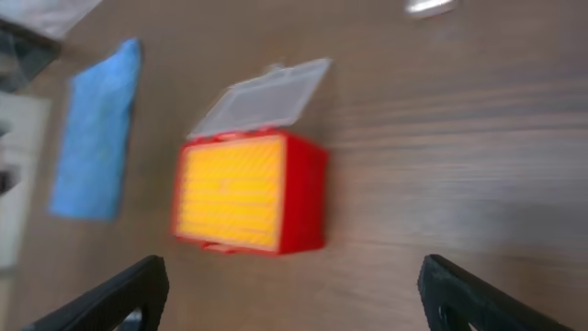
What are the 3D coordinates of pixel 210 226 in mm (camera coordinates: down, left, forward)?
(47, 64, 238)

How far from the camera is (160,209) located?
39.7 cm

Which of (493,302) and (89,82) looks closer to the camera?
(493,302)

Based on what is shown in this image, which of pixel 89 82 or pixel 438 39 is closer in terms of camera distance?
pixel 438 39

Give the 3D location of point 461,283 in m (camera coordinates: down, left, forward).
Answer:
(0.029, -0.043, 0.076)

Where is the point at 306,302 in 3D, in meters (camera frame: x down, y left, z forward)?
(0.110, -0.012, 0.244)

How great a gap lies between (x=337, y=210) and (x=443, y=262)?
0.153 meters

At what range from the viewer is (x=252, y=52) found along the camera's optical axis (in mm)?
334

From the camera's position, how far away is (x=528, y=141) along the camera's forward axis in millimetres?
173

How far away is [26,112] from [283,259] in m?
1.434

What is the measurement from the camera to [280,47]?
0.307 metres

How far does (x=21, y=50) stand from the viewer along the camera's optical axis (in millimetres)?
1136

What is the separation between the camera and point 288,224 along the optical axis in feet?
0.670

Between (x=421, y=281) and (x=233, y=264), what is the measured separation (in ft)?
0.766

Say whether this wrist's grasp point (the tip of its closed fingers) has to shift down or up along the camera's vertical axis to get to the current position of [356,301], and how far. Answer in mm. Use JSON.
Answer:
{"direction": "down", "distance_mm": 67}

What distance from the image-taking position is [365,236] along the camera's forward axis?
22.3cm

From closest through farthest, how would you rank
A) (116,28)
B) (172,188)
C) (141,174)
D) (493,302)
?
1. (493,302)
2. (172,188)
3. (141,174)
4. (116,28)

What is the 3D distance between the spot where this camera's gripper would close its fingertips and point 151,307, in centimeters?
4.5

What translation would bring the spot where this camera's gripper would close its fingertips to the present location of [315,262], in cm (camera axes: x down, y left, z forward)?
(4.7, -1.9, 14.5)

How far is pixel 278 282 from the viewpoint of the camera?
0.864 feet

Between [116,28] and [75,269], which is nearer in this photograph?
[75,269]

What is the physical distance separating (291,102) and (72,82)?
73.0 cm

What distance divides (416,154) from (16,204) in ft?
3.394

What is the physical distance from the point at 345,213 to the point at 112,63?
566 mm

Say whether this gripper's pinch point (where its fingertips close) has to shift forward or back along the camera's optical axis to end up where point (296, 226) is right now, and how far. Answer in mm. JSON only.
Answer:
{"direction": "forward", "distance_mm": 111}

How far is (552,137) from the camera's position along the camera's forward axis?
0.167 meters

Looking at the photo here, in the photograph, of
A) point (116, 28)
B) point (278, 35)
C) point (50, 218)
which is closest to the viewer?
point (278, 35)
